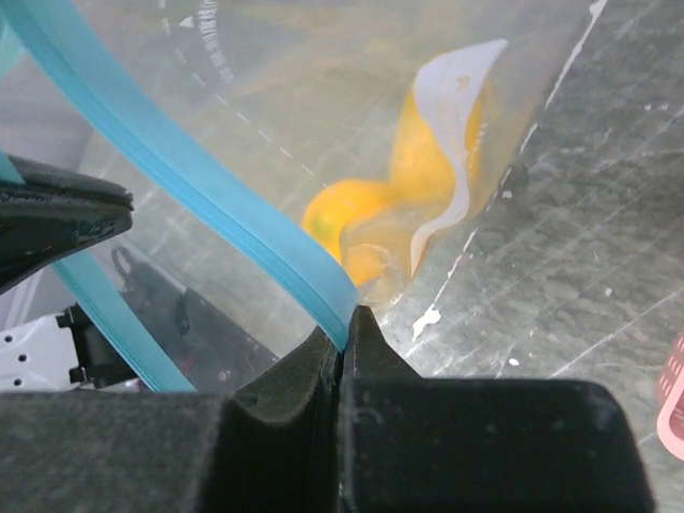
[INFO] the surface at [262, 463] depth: 2 in.
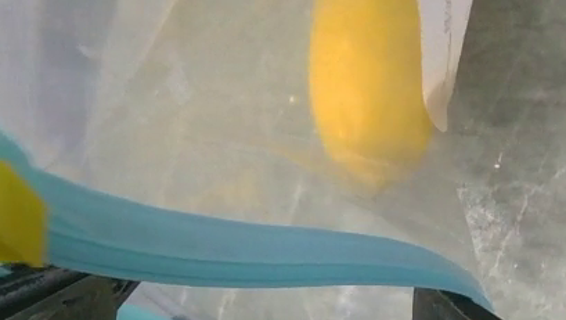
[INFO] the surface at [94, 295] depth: 5 in.
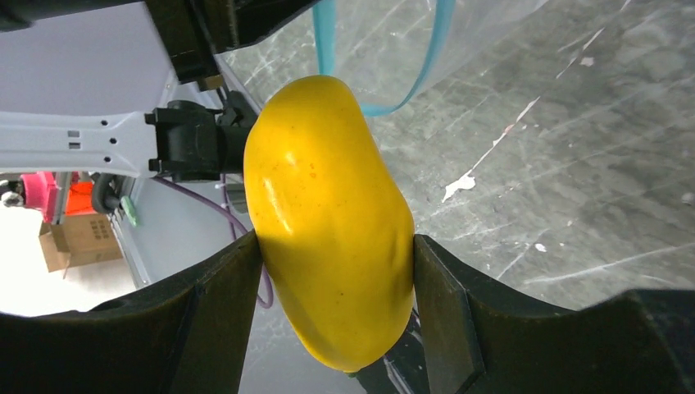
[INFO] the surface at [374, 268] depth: 5 in.
